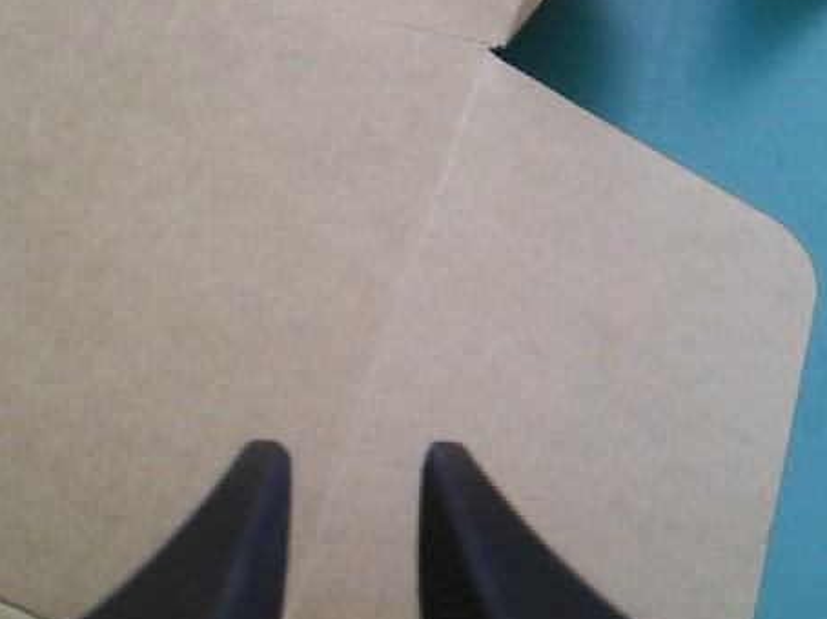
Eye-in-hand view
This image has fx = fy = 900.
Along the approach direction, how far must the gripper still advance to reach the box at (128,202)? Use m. Measured along the approach axis, the fingertips are short of the box at (128,202) by 0.154 meters.
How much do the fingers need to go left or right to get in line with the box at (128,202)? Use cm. I need to move sideways to line up with the box at (128,202), and the move is 6.6 centimeters left.
